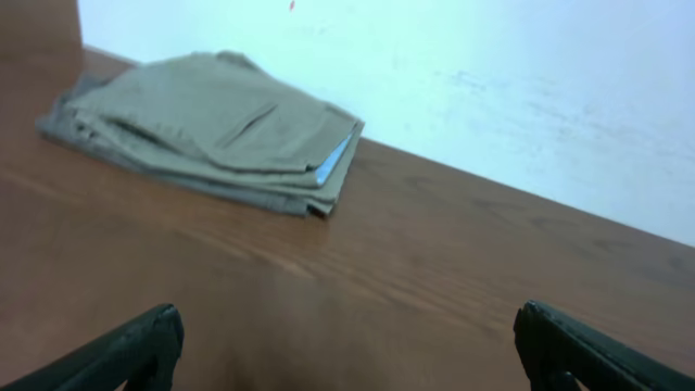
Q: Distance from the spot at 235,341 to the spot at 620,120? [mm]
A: Estimated: 609 mm.
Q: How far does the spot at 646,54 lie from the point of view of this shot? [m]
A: It's roughly 0.48 m from the lens.
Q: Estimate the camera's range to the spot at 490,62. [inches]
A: Around 21 in.
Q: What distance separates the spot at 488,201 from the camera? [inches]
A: That's 22 in.
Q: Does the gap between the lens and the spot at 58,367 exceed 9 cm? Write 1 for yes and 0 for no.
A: 0
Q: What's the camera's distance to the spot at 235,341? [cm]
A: Around 25 cm.
